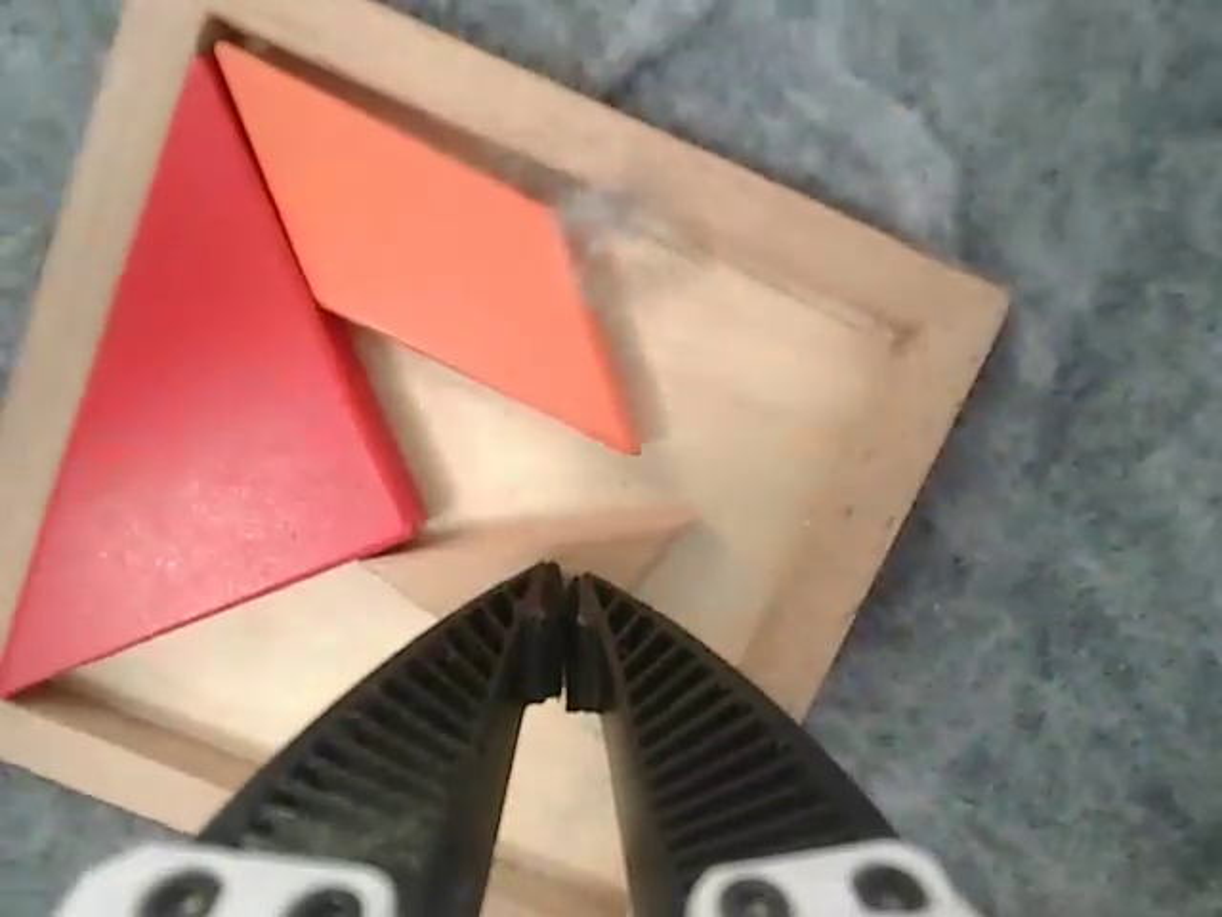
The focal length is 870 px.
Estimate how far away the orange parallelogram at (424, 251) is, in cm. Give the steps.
Physical size ≈ 2.6 cm
Edge pixels: (385, 332), (468, 165)
Size in pixels = √((468 - 385)² + (332 - 165)²) = 186 px
Distance from the camera = focal length · physical size / size in pixels = 870 · 2.6 / 186 = 12.2 cm
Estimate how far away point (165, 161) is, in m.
0.12
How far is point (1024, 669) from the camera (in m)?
0.14
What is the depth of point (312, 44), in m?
0.12
